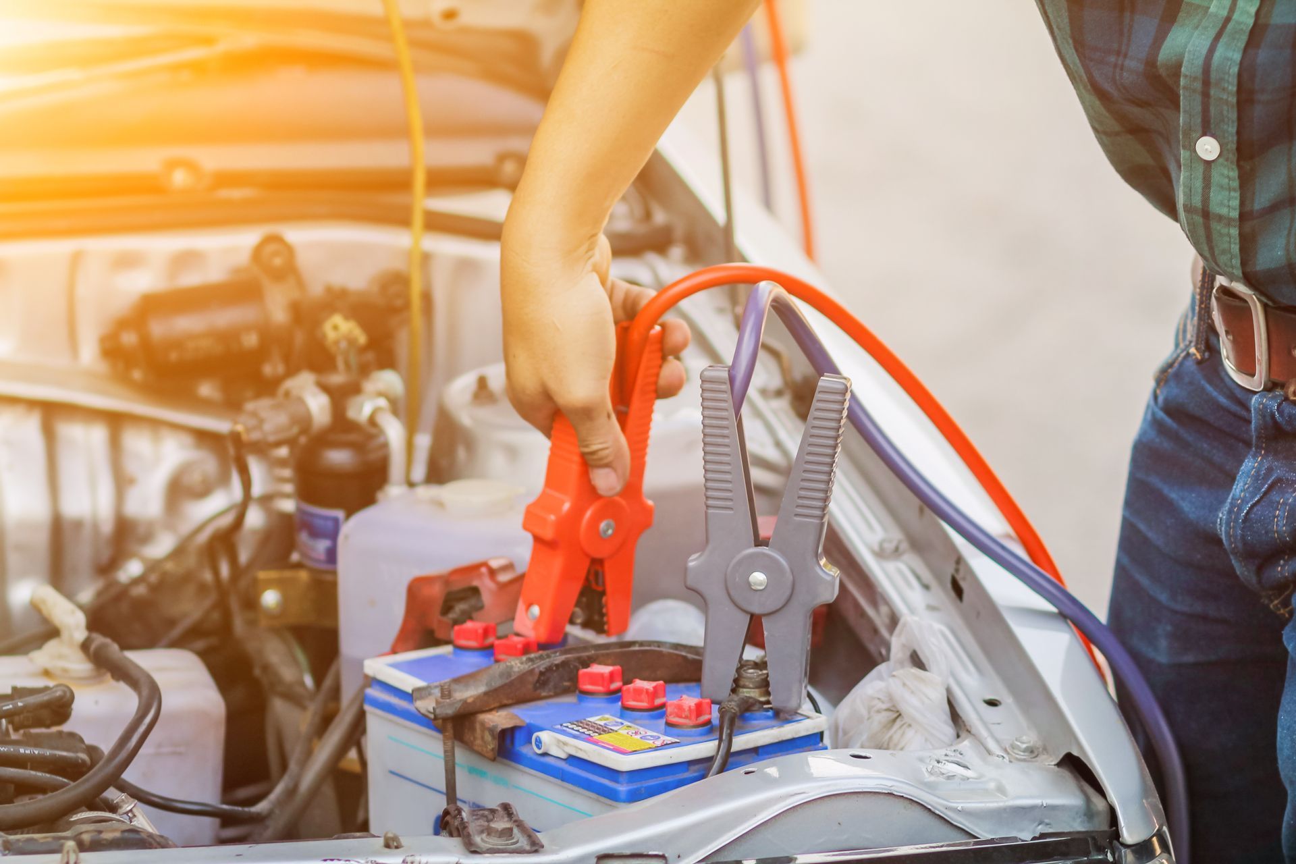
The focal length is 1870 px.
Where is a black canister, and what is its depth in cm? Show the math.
Pixel: (337, 474)
Endpoints: (316, 568), (358, 379)
Size in the image = √((358 - 316)² + (568 - 379)²) = 194 px
Physical size ≈ 12.0 cm
Depth = focal length · physical size / size in the image = 1870 · 12.0 / 194 = 115.7 cm
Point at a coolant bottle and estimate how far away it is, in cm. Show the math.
Pixel: (418, 552)
Endpoints: (340, 619), (511, 484)
Size in the image = √((511 - 340)² + (619 - 484)²) = 218 px
Physical size ≈ 12.3 cm
Depth = focal length · physical size / size in the image = 1870 · 12.3 / 218 = 105.5 cm
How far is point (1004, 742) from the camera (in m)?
0.872
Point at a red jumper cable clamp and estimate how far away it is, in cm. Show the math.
Pixel: (591, 518)
Endpoints: (552, 642), (653, 329)
Size in the image = √((653 - 552)² + (642 - 329)²) = 329 px
Physical size ≈ 16.5 cm
Depth = focal length · physical size / size in the image = 1870 · 16.5 / 329 = 93.8 cm
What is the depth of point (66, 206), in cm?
123.7
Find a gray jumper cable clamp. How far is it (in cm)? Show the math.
Pixel: (770, 565)
Endpoints: (773, 705), (822, 376)
Size in the image = √((822 - 773)² + (705 - 376)²) = 333 px
Physical size ≈ 15.3 cm
Depth = focal length · physical size / size in the image = 1870 · 15.3 / 333 = 85.9 cm
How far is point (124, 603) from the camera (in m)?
1.195
